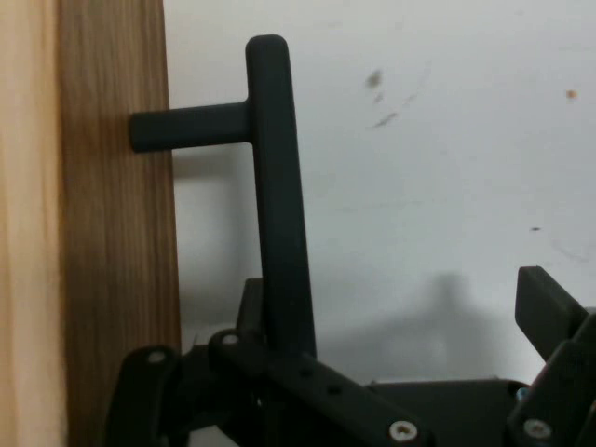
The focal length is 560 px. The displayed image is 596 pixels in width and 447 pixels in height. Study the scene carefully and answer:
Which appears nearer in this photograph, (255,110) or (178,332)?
(255,110)

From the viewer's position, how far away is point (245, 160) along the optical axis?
22.9 cm

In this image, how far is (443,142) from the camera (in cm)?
22.5

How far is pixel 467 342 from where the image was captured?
0.688 feet

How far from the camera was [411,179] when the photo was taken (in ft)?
0.73

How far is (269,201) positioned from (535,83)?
5.16 inches

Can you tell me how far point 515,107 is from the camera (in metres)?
0.23

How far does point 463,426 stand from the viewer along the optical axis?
0.10 meters

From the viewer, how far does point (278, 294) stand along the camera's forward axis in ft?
0.52

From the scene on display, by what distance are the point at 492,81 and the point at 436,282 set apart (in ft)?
0.28

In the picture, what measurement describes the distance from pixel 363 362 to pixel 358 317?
0.02 meters

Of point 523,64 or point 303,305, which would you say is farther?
point 523,64

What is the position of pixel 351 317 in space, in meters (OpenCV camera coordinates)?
(0.020, 0.036, 0.214)

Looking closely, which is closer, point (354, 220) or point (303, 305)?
point (303, 305)

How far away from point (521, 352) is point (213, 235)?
0.406 feet

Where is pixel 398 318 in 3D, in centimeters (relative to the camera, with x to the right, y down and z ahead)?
(3.8, 3.6, 21.3)

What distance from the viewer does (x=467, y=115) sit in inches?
8.91

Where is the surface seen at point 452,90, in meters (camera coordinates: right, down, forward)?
(0.062, -0.053, 0.229)

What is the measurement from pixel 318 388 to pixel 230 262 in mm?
118

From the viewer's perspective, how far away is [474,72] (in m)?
0.23

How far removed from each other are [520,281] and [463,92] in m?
0.09
